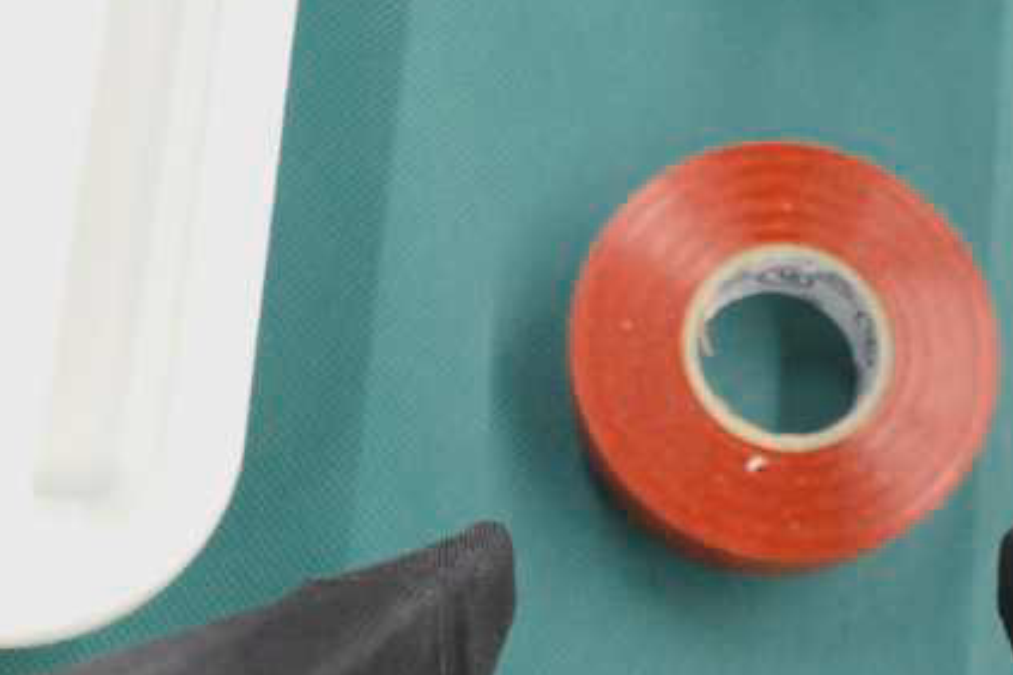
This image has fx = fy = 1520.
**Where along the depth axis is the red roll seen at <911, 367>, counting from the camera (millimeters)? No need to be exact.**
That's 264 mm.

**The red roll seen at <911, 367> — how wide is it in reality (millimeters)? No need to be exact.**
Maybe 74 mm.

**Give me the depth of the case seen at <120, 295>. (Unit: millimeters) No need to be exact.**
Approximately 261 mm.

